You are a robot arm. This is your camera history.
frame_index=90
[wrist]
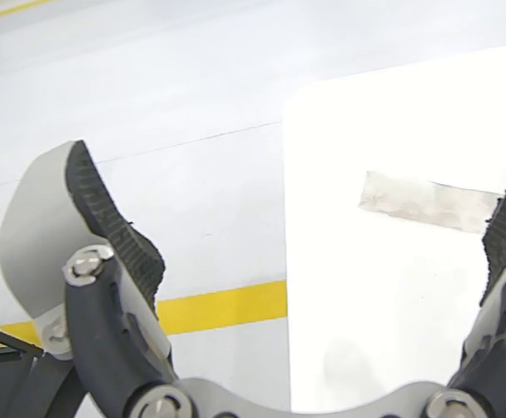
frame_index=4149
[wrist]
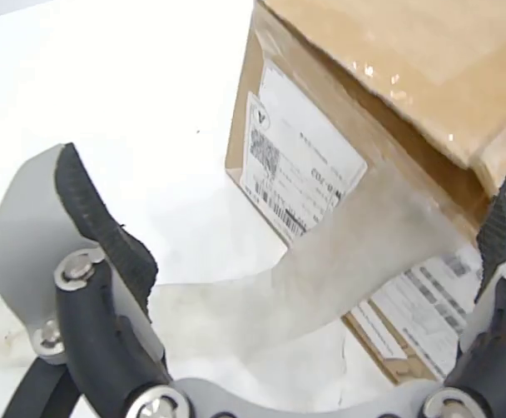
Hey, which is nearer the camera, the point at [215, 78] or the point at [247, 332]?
The point at [247, 332]
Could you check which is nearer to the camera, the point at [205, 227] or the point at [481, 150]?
The point at [481, 150]
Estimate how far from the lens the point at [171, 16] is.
38 centimetres
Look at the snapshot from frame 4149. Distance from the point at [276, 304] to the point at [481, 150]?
17 centimetres
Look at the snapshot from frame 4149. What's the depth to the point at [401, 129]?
16 centimetres
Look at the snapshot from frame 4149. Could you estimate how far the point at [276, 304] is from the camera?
27 centimetres
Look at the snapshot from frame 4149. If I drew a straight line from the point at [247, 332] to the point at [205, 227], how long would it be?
8 centimetres
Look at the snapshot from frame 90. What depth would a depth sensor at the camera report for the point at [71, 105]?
183 centimetres
